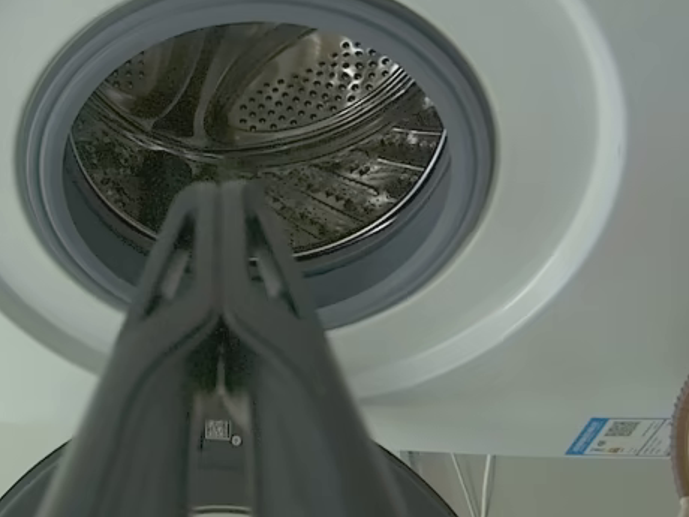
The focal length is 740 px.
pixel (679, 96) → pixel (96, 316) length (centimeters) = 47
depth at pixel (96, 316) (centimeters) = 62
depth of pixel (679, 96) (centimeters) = 50
